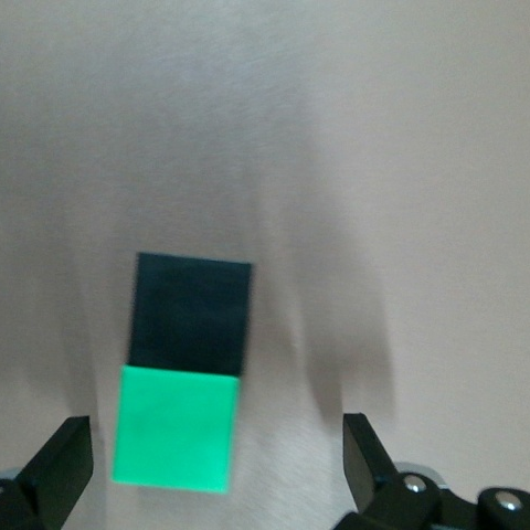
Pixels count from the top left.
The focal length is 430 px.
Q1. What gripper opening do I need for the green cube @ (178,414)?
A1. It's about 3.4cm across.

